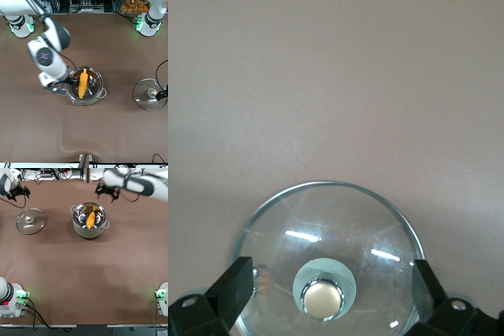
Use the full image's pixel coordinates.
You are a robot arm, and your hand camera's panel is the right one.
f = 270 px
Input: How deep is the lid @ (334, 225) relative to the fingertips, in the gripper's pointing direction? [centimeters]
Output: 17.0 centimeters from the fingertips.
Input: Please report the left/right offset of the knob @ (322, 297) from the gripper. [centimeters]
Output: Close to 1.8 centimeters to the left.
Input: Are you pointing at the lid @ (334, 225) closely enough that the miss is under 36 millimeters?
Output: yes
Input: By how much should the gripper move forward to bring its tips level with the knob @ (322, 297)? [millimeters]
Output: Roughly 104 millimeters.
